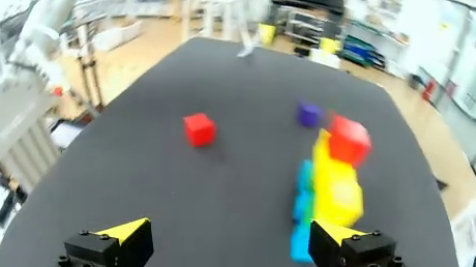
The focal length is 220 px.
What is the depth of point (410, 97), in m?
2.937
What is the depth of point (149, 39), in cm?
274.9
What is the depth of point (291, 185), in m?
0.275
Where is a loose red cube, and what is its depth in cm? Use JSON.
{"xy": [198, 128], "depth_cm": 28.4}
